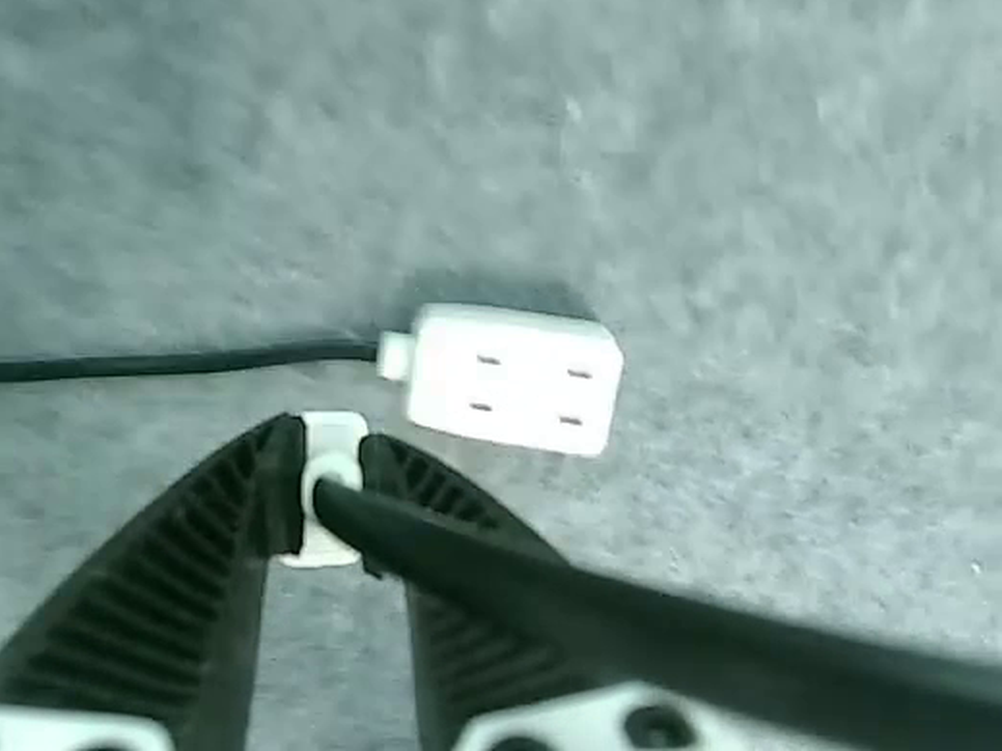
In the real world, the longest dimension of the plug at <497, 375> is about 61 millimeters.
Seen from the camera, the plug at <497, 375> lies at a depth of 213 millimeters.
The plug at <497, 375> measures 33 millimeters across.
